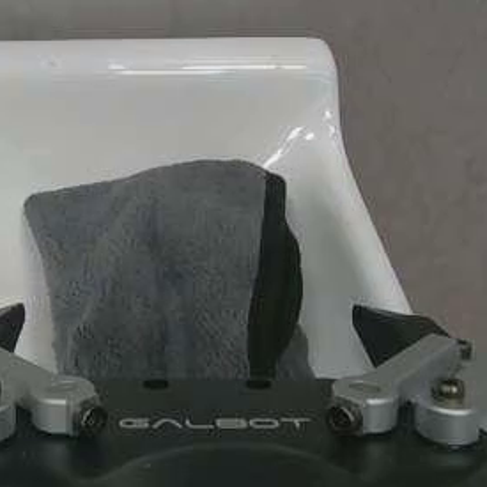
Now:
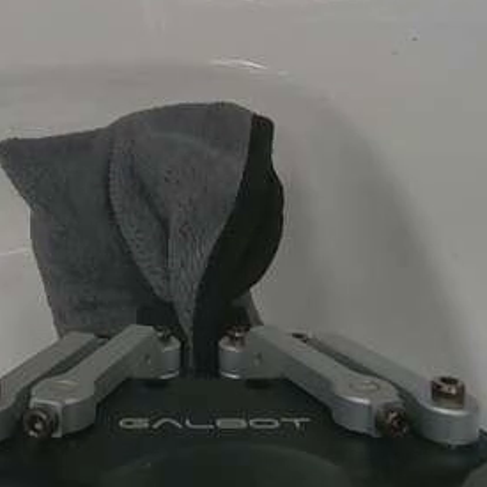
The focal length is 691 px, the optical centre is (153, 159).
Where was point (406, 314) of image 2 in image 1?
out of view
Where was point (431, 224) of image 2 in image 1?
out of view
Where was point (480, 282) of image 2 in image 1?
out of view
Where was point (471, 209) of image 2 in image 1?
out of view
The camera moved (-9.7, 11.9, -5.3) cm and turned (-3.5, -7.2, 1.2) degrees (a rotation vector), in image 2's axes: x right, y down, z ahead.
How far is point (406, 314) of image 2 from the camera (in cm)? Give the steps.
Match in image 1: out of view, so can't triangulate
Estimated depth ≈ 23.7 cm
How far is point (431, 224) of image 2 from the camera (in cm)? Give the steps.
Match in image 1: out of view, so can't triangulate
Estimated depth ≈ 25.2 cm
